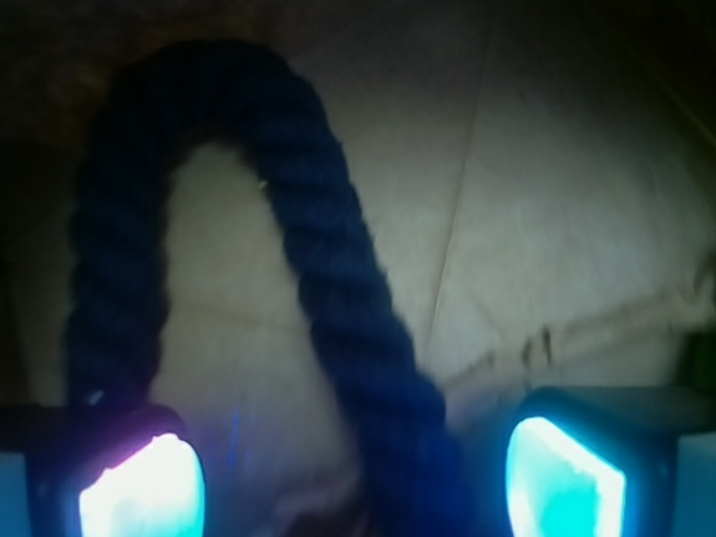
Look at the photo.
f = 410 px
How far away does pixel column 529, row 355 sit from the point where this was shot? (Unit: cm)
Estimated at 9.8 cm.
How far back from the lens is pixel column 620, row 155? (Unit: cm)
About 10.1 cm.
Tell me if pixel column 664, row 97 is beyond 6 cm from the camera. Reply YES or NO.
YES
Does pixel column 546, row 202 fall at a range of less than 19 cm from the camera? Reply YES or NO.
YES
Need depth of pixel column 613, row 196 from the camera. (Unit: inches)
Pixel column 613, row 196 sits about 3.9 in away.
